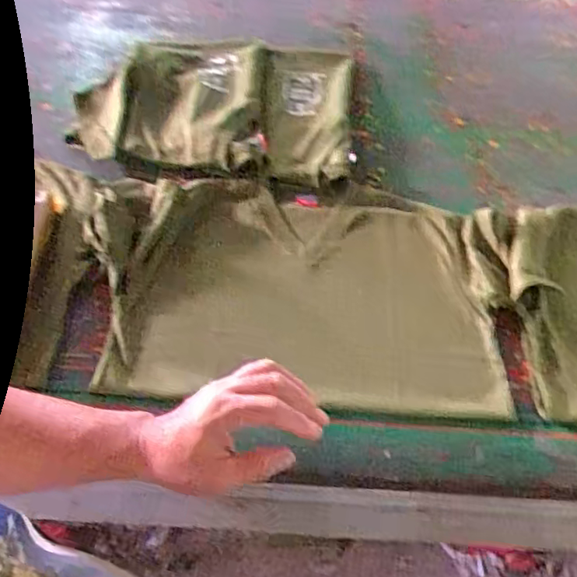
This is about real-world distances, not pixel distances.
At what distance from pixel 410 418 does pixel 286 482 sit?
173mm

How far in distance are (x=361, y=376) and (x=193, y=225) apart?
311 mm

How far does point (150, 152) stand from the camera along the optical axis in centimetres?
91.5

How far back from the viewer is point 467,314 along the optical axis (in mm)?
770

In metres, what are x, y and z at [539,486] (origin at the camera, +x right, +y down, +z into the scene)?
(0.269, 0.212, 0.645)

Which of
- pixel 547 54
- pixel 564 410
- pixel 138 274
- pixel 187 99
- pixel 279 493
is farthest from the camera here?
pixel 547 54

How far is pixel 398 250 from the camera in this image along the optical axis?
82.8 cm

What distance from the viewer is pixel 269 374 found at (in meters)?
0.522

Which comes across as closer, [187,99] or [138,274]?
[138,274]

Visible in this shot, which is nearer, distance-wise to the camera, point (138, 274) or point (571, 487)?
point (571, 487)

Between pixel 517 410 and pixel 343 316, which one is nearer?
pixel 517 410

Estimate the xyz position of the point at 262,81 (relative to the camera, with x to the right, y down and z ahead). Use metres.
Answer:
(-0.045, -0.358, 1.040)

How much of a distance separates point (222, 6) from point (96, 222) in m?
0.797

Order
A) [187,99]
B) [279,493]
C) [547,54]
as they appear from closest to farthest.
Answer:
[279,493] → [187,99] → [547,54]

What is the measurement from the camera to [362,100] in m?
1.065

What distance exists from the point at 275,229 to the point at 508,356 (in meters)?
0.351

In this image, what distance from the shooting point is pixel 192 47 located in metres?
1.093

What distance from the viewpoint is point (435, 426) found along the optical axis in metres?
0.690

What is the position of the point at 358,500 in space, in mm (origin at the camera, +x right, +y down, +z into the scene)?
(73, 219, 622)

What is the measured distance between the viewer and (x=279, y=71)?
3.468ft

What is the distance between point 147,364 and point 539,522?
0.461m

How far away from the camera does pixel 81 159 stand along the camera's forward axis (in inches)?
35.41

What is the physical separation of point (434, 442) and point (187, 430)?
1.025 ft
